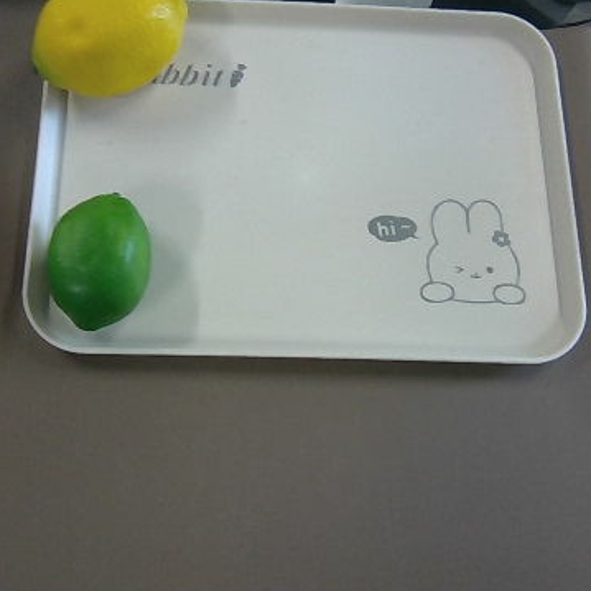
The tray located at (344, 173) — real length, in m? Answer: Approximately 0.308 m.
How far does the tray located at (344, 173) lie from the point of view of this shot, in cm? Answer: Approximately 45.1 cm.
